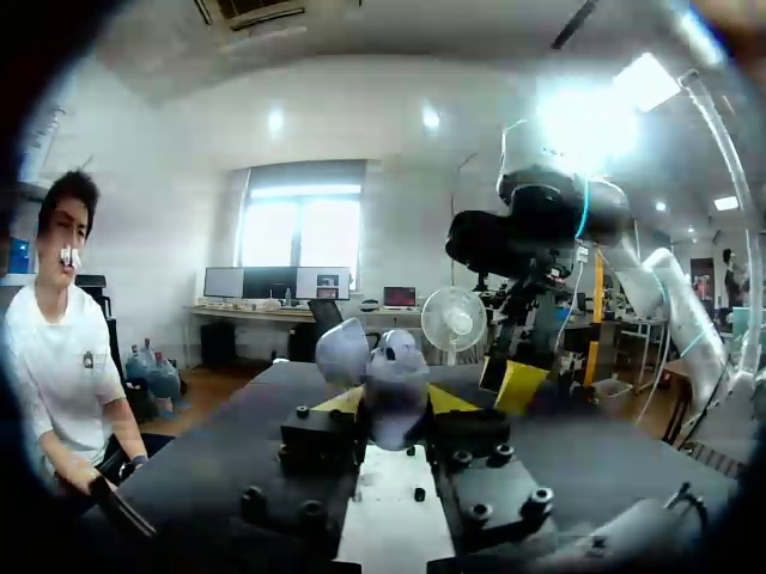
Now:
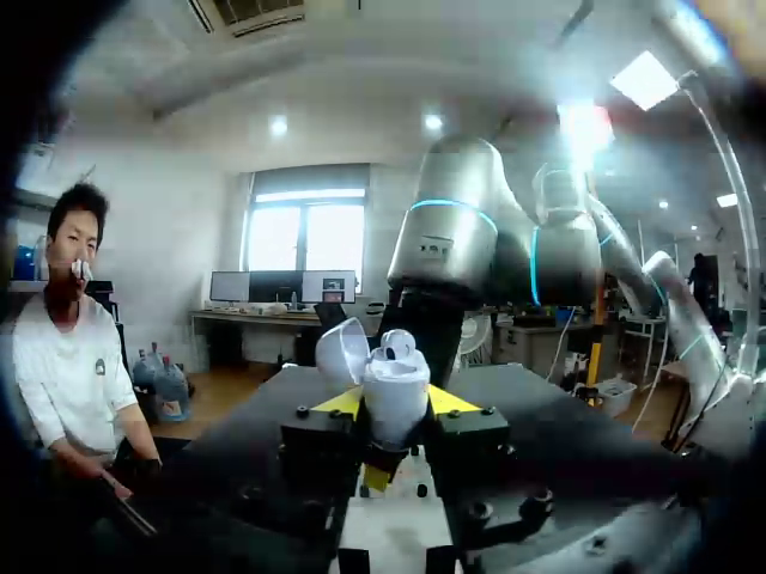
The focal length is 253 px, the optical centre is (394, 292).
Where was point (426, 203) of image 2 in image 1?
moved
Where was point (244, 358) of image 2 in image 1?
[237, 354]
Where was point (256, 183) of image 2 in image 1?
[252, 179]
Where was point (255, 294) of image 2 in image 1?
[249, 290]
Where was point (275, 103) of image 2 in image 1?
[273, 98]
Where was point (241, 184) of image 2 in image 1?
[236, 179]
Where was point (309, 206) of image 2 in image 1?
[304, 202]
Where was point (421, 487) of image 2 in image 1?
[419, 491]
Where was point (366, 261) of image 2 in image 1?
[361, 258]
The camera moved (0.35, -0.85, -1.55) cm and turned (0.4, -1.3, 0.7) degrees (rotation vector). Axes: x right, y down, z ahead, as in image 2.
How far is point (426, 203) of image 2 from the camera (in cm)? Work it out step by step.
Match in image 1: it moved, so can't triangulate
Estimated depth ≈ 21.6 cm
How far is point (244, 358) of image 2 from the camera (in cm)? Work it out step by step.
Match in image 1: (237, 354)
Lens distortion: too large to triangulate
Estimated depth ≈ 265.7 cm
